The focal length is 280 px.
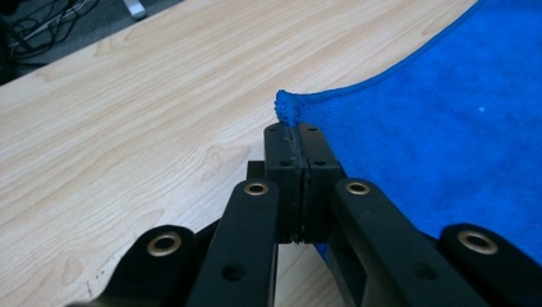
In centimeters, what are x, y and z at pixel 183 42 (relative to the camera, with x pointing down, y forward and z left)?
(-9.7, 24.3, 7.6)

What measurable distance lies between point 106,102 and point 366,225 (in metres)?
0.220

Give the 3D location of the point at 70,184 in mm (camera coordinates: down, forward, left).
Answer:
(21, 181, 131)

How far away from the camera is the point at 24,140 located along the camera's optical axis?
0.662 ft

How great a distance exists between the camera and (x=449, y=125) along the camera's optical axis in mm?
179

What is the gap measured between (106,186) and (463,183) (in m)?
0.219

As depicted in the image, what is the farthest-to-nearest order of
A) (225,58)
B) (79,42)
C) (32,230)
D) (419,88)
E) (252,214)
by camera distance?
(79,42), (225,58), (419,88), (32,230), (252,214)

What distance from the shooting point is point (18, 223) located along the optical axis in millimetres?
169

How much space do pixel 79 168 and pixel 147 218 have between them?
6.6 centimetres

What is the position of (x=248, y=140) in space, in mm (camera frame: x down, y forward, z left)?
(-9, 188, 14)

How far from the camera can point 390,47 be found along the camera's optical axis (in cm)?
22.1

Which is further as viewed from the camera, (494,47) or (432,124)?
(494,47)

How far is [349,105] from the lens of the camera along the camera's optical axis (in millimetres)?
192

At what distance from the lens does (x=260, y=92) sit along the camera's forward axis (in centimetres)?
20.8

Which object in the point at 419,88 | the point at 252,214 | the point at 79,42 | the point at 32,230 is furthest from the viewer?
the point at 79,42

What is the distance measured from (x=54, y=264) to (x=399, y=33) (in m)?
0.290

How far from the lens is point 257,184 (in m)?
0.080

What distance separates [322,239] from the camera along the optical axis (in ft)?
0.296

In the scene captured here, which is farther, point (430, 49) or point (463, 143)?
point (430, 49)

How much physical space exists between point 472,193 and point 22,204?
0.275 metres

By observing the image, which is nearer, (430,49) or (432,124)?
(432,124)

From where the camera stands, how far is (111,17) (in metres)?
1.381

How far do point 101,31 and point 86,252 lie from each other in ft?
4.970
